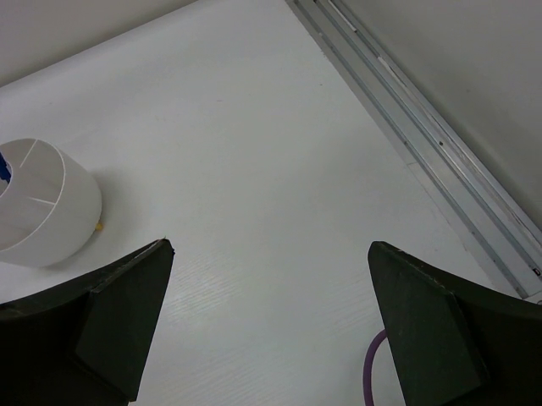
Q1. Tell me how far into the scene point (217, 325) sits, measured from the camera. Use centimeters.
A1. About 37.5 centimeters

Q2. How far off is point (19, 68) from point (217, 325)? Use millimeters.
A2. About 578 millimeters

